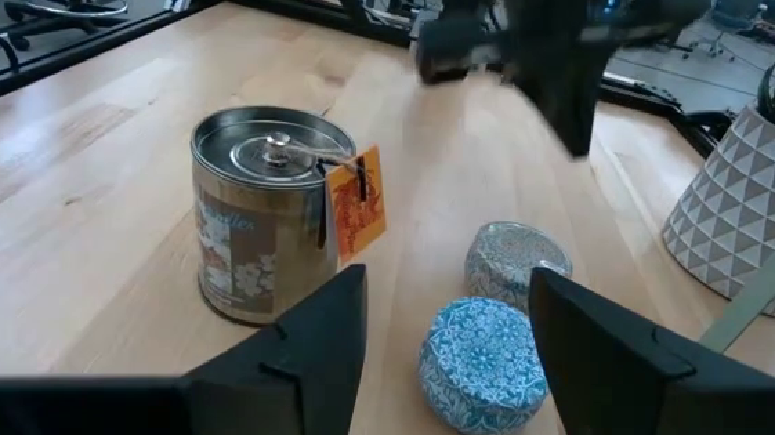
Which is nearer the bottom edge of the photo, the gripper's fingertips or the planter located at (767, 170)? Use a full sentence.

The gripper's fingertips are nearer the bottom of the photo than the planter located at (767, 170).

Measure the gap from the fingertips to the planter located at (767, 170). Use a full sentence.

The gap between the jaw tips and the planter located at (767, 170) is about 0.315 meters.

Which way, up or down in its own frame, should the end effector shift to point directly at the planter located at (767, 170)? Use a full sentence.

In the tool frame, pointing straight at the planter located at (767, 170) requires the gripper to move down.

